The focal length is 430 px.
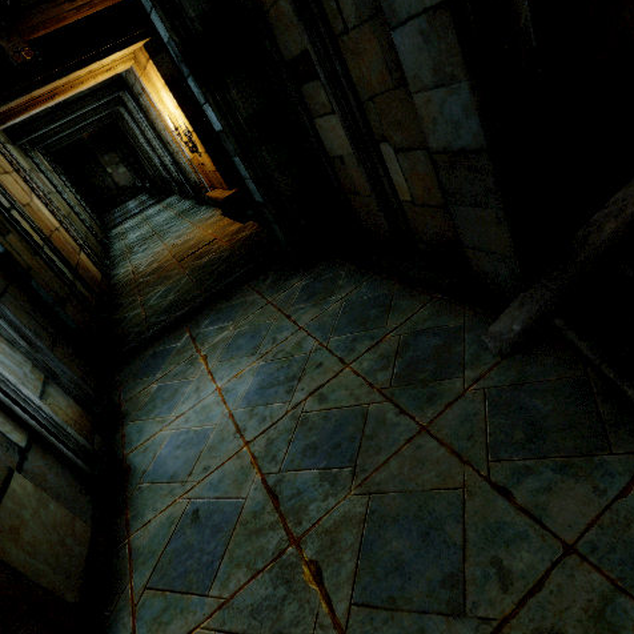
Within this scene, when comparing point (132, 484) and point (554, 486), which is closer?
point (554, 486)

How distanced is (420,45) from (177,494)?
3178mm

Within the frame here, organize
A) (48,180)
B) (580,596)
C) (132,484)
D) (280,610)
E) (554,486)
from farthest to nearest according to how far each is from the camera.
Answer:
(48,180)
(132,484)
(280,610)
(554,486)
(580,596)

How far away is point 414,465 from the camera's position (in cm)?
233

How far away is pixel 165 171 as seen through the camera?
15377mm

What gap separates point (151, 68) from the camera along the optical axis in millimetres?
8118

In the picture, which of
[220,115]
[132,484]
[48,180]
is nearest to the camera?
[132,484]

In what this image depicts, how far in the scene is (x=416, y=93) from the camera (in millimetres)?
2385

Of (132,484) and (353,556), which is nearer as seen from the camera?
(353,556)

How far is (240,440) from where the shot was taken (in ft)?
10.6

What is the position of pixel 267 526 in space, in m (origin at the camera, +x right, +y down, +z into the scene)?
(-0.27, 1.20, 2.49)

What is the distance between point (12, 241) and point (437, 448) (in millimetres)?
5617

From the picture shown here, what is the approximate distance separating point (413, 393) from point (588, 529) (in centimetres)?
121

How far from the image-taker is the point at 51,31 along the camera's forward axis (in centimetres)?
648

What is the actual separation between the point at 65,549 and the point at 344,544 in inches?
64.3

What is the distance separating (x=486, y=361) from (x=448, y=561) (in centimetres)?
123

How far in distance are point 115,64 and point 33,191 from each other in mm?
3019

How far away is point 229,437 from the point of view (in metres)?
3.30

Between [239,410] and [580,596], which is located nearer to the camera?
[580,596]

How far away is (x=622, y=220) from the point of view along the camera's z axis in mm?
2228

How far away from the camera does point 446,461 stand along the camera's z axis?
2259mm

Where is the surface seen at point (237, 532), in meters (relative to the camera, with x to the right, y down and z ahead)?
(-0.45, 1.26, 2.56)

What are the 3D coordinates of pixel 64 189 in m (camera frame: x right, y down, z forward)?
(-8.17, -4.16, 14.29)
